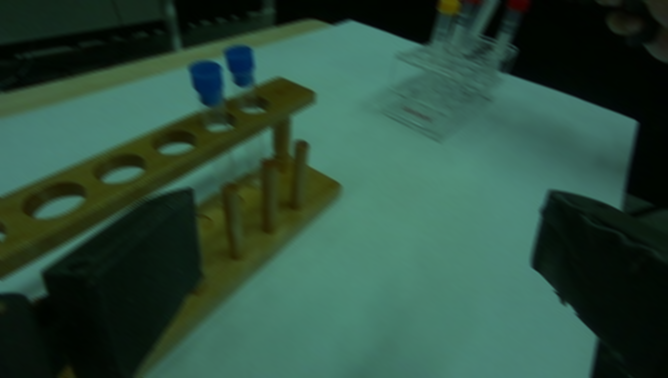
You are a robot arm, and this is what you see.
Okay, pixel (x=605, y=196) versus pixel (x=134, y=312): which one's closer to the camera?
pixel (x=134, y=312)

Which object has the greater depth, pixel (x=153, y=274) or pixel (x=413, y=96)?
pixel (x=413, y=96)

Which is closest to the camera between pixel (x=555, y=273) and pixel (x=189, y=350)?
pixel (x=555, y=273)

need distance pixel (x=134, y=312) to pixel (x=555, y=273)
0.092 metres

